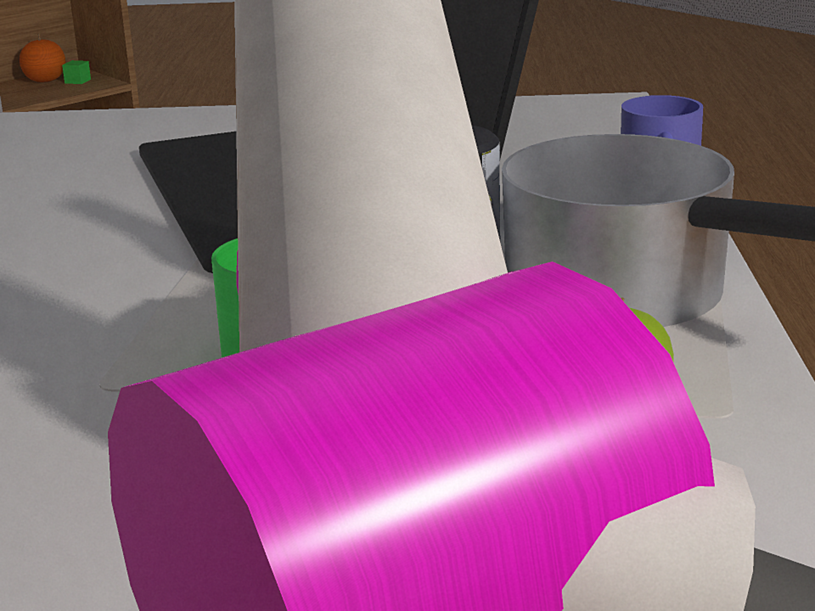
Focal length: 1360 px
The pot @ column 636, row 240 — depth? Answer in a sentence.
The pot @ column 636, row 240 sits about 0.940 m away.

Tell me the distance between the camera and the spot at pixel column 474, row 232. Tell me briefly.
Maybe 0.354 m.

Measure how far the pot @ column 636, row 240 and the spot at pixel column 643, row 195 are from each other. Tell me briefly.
Straight line: 0.162 m.

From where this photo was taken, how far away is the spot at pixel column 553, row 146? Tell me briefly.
About 1.074 m from the camera.

